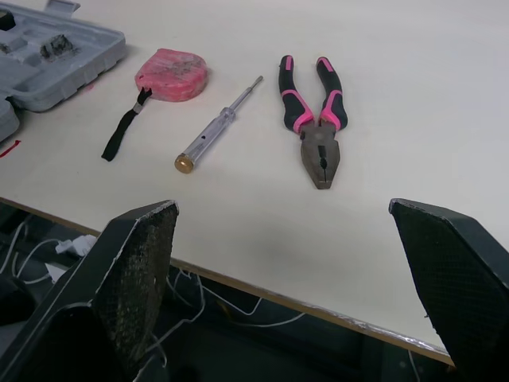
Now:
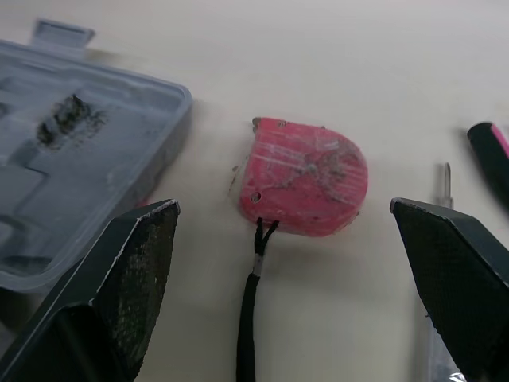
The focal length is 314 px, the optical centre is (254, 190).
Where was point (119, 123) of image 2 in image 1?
[85, 50]
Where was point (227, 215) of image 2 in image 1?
[129, 89]
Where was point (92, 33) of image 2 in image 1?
[78, 5]
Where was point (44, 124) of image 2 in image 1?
[44, 46]
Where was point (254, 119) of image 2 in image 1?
[157, 49]
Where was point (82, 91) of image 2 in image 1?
[70, 37]
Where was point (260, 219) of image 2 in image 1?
[143, 88]
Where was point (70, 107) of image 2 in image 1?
[60, 40]
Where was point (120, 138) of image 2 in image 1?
[84, 56]
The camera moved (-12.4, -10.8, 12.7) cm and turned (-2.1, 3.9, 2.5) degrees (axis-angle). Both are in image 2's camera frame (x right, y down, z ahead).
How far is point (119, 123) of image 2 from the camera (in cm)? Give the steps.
Same point in image 1: (85, 50)
Lens distortion: small
Without the rotation = (85, 50) rotated by (2.1, -3.9, -2.5) degrees = (46, 38)
Disparity in y = 38 - 123 = -85 px
Pixels from centre = 38 - 190 = -152 px
Depth = (focal length * move down - pixels from centre * move ahead) / disparity = (314 * (-10.8) - (-152) * 12.7) / (-85) = (-3391.2 - (-1930.4)) / (-85) = -1460.8 / (-85) = 17.2 cm
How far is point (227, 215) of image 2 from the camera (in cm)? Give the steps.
Same point in image 1: (129, 89)
Lens distortion: small
Without the rotation = (129, 89) rotated by (2.1, -3.9, -2.5) degrees = (97, 79)
Disparity in y = 79 - 215 = -136 px
Pixels from centre = 79 - 190 = -111 px
Depth = (focal length * move down - pixels from centre * move ahead) / disparity = (314 * (-10.8) - (-111) * 12.7) / (-136) = (-3391.2 - (-1409.7)) / (-136) = -1981.5 / (-136) = 14.6 cm
